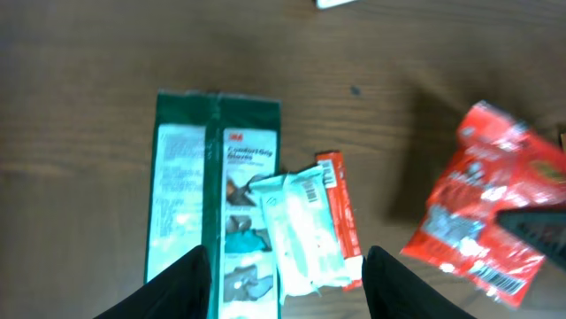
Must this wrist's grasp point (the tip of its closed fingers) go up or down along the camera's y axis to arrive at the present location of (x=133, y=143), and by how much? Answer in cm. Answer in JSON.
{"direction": "up", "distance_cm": 5.2}

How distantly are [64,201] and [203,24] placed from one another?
24.7 centimetres

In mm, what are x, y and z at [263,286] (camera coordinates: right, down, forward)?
(-22, 129, 292)

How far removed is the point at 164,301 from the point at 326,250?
261mm

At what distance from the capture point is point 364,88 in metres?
0.378

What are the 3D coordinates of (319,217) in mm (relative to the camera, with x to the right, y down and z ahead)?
(37, 62, 309)

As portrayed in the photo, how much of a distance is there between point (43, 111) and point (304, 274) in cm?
31.6

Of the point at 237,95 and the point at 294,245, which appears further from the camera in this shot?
the point at 237,95

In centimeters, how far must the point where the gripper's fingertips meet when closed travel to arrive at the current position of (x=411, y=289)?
4.3

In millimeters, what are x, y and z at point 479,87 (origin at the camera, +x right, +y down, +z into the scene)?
(287, -107, 419)

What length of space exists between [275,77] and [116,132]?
0.621 ft

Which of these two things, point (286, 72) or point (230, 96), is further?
point (286, 72)

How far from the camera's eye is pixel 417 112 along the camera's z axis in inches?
15.28

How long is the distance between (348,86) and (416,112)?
10.3cm

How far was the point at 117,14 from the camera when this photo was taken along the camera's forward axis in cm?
32.7

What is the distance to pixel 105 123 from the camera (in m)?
0.303

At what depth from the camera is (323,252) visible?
305 millimetres

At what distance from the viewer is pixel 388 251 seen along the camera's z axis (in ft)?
1.127

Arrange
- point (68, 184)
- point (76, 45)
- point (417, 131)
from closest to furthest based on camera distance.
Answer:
point (68, 184) → point (76, 45) → point (417, 131)

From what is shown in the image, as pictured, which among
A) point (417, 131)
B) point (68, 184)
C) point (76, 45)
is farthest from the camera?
point (417, 131)

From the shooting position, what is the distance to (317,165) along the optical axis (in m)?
0.338

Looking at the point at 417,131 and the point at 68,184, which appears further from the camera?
the point at 417,131

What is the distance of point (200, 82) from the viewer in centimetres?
33.2

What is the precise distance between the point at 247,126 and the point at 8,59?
0.254 metres

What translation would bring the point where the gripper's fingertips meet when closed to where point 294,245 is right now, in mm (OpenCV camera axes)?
(10, 55, 201)

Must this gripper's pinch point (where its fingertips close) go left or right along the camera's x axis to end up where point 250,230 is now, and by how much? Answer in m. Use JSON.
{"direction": "left", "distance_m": 0.035}

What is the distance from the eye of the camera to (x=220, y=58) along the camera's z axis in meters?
0.343
